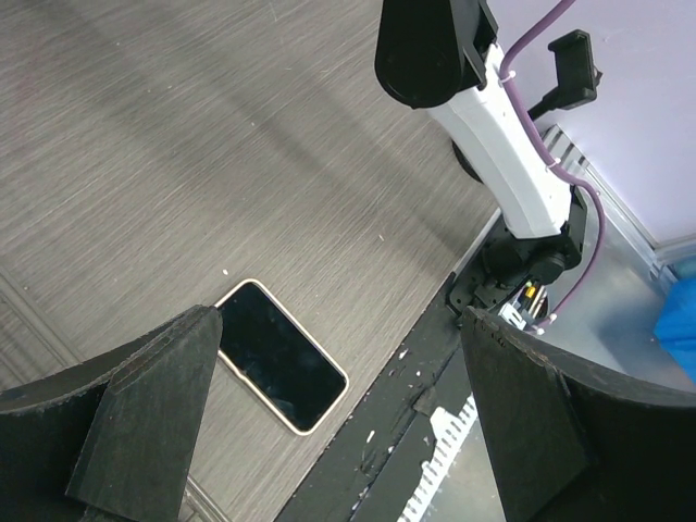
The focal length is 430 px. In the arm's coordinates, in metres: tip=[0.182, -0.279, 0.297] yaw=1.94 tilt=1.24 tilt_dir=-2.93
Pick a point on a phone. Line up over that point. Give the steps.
Phone: pixel (266, 348)
Where the gripper would land: (218, 373)
Gap right in the image ≈ 0.041 m
Gap up in the image ≈ 0.024 m
Image right, in the arm's axes = (cos(yaw), sin(yaw)) = (cos(1.94), sin(1.94)) = (-0.361, 0.933)
Image up, in the arm's axes = (-sin(yaw), cos(yaw)) = (-0.933, -0.361)
Move = gap right × image right + gap up × image up = 0.041 × (-0.361, 0.933) + 0.024 × (-0.933, -0.361) = (-0.037, 0.030) m
Goal = tip + move = (0.182, -0.279) + (-0.037, 0.030) = (0.145, -0.249) m
Distance to move = √((-0.037)² + 0.030²) = 0.048 m
Lined up before the move (within 0.02 m)? 0.048 ≥ 0.02, so no
